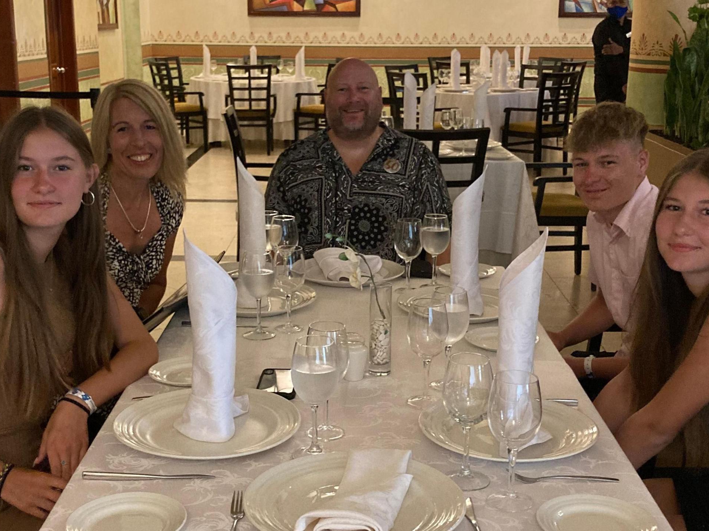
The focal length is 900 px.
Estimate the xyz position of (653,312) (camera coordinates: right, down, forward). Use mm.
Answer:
(639, 101, 1933)

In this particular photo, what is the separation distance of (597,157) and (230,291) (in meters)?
1.50

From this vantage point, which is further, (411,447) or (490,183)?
(490,183)

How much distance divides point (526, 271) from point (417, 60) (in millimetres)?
9951

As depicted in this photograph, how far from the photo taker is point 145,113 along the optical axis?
9.20 feet

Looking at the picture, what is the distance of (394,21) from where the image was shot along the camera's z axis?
10925mm

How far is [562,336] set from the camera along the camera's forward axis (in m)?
2.54

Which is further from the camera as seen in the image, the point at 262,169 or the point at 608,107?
the point at 262,169

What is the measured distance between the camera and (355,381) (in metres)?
1.75

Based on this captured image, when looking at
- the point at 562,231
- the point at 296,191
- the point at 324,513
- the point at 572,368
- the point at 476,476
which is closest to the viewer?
the point at 324,513

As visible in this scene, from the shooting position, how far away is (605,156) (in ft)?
8.56

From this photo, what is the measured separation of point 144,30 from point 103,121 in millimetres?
8523

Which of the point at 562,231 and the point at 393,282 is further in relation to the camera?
the point at 562,231

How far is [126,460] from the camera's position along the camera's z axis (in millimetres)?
1410

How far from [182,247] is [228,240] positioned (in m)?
0.35

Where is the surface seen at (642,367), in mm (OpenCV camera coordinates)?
(617, 219, 1935)

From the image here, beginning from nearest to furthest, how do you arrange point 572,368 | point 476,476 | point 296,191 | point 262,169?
1. point 476,476
2. point 572,368
3. point 296,191
4. point 262,169

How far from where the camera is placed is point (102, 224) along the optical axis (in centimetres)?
199

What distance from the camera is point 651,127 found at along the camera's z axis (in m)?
6.14

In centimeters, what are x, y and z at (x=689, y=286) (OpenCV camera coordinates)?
(71, 4, 191)

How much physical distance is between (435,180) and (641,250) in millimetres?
977

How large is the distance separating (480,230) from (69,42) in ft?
17.7

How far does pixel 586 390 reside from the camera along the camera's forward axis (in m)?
2.41
